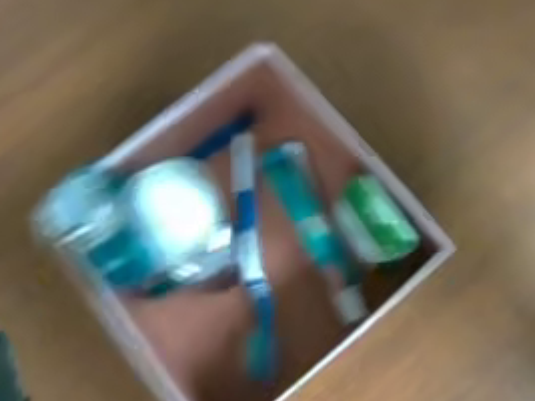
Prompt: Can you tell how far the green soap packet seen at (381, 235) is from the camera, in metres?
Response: 0.422 metres

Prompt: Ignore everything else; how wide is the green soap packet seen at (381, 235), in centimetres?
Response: 5.7 centimetres

